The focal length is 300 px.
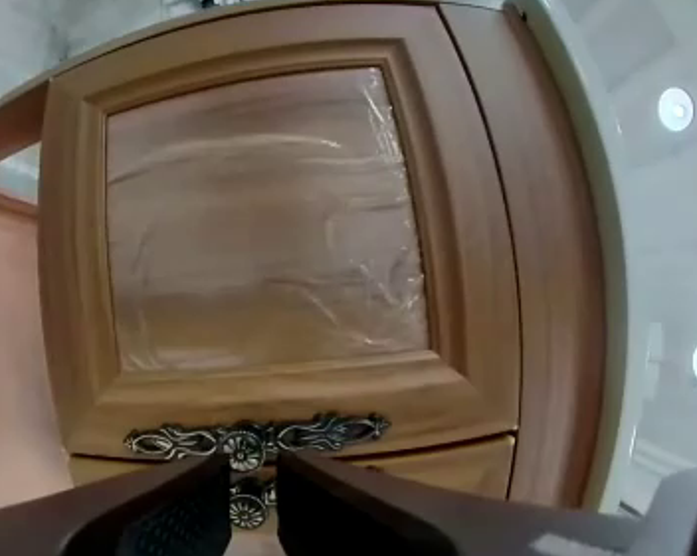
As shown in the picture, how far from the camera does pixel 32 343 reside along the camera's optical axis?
1.012 feet

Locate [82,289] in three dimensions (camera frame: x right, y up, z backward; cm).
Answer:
(-15.7, -0.3, -13.4)

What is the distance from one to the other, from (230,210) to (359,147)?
0.08 meters

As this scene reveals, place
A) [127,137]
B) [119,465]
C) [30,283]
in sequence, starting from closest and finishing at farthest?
1. [119,465]
2. [127,137]
3. [30,283]

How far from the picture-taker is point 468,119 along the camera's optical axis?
17.9 centimetres

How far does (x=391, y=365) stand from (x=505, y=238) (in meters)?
0.10

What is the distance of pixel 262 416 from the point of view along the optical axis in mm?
141

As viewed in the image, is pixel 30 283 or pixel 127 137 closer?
pixel 127 137

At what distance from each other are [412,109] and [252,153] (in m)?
0.10

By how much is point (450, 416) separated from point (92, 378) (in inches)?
8.32

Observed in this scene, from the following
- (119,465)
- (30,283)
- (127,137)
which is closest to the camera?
(119,465)

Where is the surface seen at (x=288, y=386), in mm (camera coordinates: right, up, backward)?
(-29, -57, -147)

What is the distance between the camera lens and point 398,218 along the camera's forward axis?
0.555 ft

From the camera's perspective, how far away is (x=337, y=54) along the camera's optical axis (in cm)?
17.5

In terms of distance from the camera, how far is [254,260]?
0.15m

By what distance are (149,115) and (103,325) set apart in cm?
13.8

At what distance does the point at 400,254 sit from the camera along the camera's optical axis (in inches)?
6.58

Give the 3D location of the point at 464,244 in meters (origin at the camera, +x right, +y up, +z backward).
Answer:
(0.063, 0.019, -0.170)

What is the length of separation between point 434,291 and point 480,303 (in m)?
0.03

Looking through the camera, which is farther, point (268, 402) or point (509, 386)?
point (509, 386)

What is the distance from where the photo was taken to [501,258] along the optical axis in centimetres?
17.3

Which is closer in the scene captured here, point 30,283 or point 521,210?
point 521,210

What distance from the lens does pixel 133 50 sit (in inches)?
5.90
